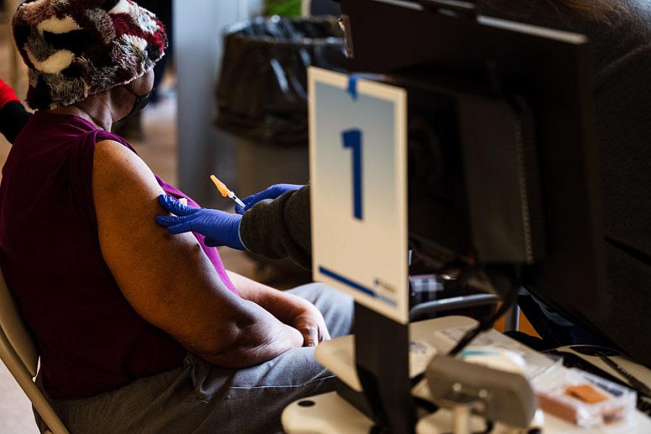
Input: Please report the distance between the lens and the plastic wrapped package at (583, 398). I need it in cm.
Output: 158.4 centimetres
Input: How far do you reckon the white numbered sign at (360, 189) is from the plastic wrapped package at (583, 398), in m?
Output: 0.376 metres
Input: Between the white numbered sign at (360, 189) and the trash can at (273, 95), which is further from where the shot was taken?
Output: The trash can
